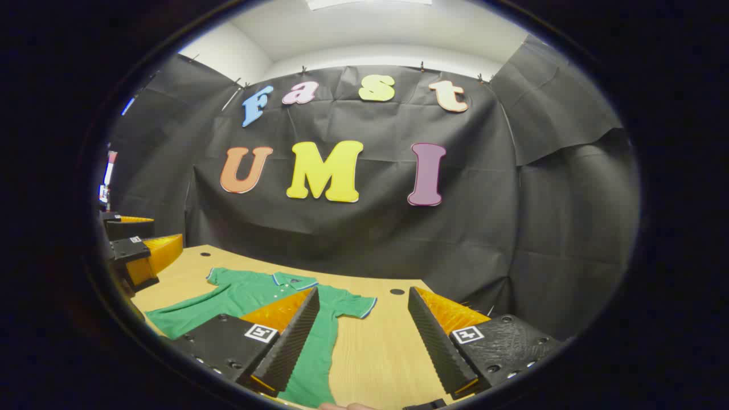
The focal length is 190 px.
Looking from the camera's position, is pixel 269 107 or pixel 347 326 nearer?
pixel 347 326

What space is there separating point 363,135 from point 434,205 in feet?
1.57

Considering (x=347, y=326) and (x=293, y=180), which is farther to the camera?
(x=293, y=180)

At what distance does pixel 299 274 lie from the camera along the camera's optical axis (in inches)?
26.32

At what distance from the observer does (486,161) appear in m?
0.68

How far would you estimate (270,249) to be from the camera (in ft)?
2.53

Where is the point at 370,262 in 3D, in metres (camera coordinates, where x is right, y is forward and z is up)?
(0.018, 0.752, -0.252)

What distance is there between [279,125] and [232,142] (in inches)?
13.43

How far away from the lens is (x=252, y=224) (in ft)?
2.53

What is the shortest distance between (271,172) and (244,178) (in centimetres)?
17.7

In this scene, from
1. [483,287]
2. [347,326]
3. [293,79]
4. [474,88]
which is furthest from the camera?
[293,79]

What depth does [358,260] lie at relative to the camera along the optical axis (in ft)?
2.48

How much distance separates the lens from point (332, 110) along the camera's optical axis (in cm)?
80.9

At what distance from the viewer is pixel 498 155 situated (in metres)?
0.66

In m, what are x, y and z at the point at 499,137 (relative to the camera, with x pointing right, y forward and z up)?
(0.665, 0.662, 0.414)

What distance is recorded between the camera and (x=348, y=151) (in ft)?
2.53

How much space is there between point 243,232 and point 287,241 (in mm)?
270

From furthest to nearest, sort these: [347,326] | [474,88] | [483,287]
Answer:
[474,88], [483,287], [347,326]

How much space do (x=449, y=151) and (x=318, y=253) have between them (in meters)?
0.77

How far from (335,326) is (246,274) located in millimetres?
404

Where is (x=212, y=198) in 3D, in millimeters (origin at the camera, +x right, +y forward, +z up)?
(-877, 763, 77)

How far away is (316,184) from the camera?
773mm
